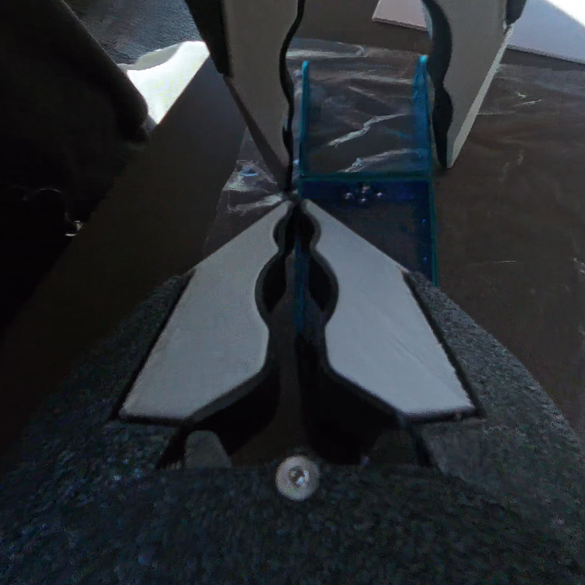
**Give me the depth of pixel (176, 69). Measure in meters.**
From the lens, pixel (176, 69) is about 0.387m away.

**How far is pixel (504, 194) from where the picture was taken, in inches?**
Pixel (504, 194) sits 6.6in from the camera.

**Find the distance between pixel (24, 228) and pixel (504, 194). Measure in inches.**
The estimated distance from pixel (504, 194) to pixel (24, 228) is 9.5in.

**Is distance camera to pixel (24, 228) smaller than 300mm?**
yes

